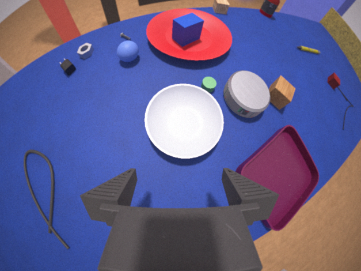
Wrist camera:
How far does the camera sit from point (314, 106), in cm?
30.2 centimeters

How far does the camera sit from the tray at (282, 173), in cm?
25.1 centimeters

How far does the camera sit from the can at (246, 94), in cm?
24.7 centimeters

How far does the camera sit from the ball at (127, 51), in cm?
25.1 centimeters

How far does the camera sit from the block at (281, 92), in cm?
24.9 centimeters

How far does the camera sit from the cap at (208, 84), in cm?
26.8 centimeters

